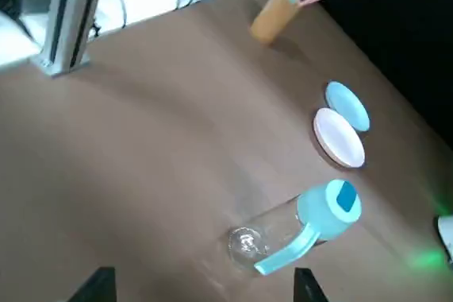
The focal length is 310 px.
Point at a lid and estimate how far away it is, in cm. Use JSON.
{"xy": [341, 98], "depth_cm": 97.8}
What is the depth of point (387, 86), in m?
1.309
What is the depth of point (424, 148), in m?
1.207
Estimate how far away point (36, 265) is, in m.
0.337
